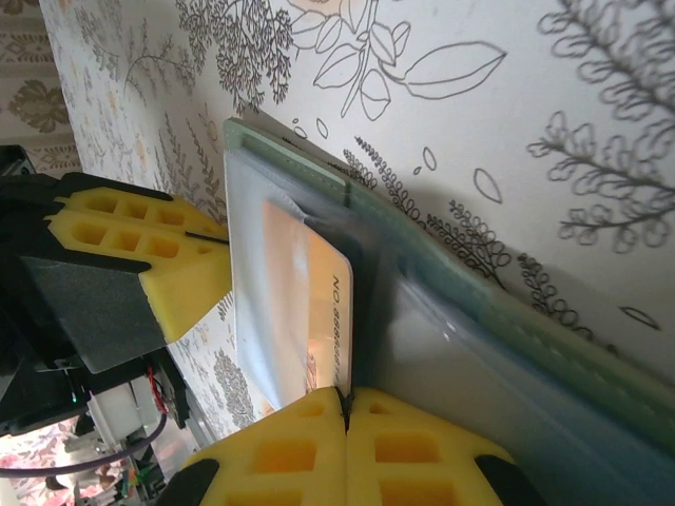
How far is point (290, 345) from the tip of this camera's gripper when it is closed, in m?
0.03

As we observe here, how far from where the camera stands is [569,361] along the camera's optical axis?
0.202 ft

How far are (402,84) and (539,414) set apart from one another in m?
0.06

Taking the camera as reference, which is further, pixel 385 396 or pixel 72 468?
pixel 72 468

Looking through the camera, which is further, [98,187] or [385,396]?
[98,187]

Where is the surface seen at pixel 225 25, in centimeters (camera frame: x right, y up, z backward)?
(-3.6, 7.1, -12.7)

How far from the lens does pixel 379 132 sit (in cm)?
8.7

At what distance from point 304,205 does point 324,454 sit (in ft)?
0.19

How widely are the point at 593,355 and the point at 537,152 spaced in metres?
0.03

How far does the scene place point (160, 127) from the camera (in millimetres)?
210

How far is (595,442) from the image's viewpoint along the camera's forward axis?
61mm

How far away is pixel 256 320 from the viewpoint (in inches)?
5.51

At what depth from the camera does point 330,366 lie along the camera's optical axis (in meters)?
0.10

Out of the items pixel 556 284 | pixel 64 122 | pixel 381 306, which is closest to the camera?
pixel 556 284

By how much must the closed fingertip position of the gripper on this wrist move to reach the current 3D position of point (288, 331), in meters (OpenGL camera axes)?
(-0.016, 0.013, -0.025)

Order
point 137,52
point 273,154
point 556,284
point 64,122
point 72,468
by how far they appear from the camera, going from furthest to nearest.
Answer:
1. point 64,122
2. point 72,468
3. point 137,52
4. point 273,154
5. point 556,284

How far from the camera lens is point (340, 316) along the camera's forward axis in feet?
0.29

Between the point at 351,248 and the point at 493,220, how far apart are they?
33mm

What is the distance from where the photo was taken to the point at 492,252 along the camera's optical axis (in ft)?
0.24

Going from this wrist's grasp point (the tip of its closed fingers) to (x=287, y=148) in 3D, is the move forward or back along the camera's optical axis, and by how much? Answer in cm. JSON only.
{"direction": "forward", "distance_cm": 1.8}

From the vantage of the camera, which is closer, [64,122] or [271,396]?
[271,396]

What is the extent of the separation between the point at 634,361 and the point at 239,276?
0.369ft

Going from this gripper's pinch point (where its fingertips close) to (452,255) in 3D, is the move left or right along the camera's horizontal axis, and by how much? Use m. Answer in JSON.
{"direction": "right", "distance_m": 0.020}

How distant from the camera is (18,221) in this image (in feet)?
0.43

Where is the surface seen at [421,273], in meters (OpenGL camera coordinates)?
(0.016, -0.004, -0.082)

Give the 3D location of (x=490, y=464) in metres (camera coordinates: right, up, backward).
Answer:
(0.022, -0.031, -0.060)

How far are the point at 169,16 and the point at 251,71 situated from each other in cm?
6.9
